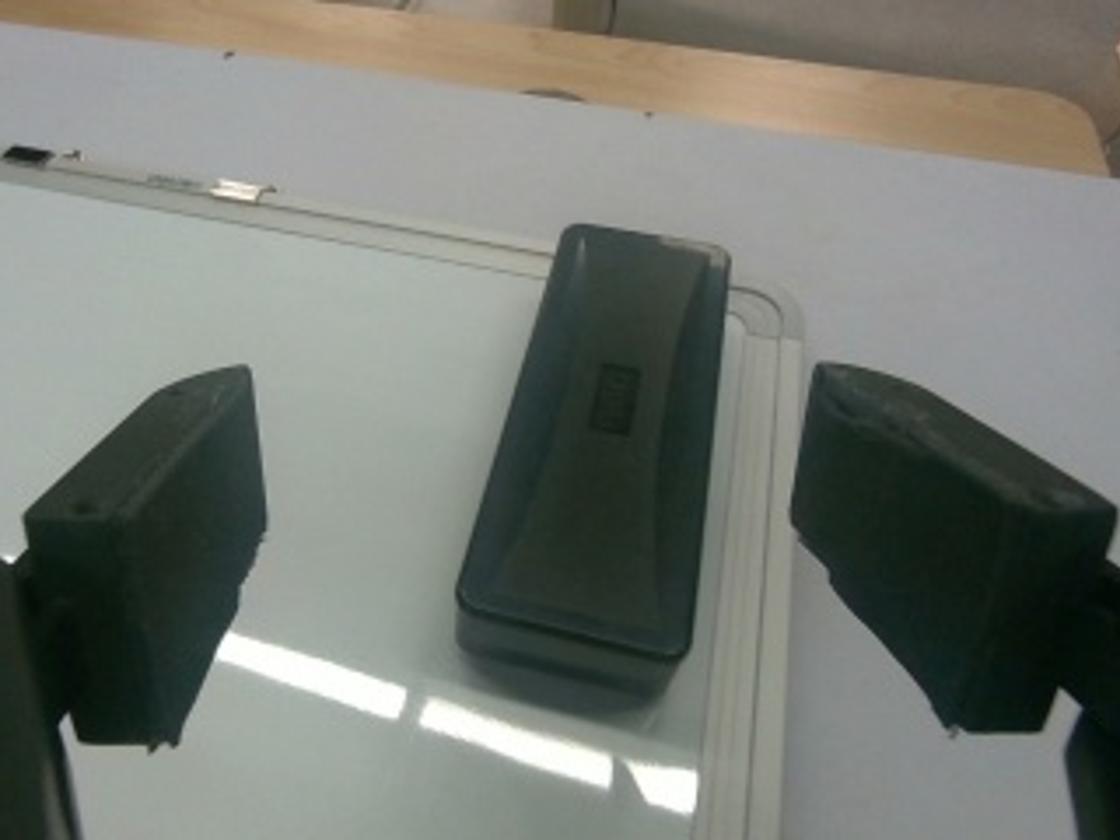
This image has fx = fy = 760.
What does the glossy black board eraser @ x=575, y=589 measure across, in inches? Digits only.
2
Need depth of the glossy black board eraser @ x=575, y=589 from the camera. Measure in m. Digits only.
0.16
